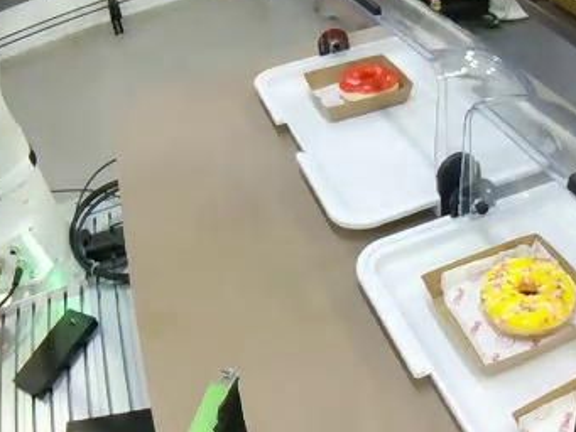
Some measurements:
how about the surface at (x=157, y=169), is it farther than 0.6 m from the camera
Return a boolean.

true

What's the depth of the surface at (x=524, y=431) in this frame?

0.461 m

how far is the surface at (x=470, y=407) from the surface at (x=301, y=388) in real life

0.160 m

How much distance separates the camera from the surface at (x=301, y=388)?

0.565 m

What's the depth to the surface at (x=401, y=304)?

0.609 m

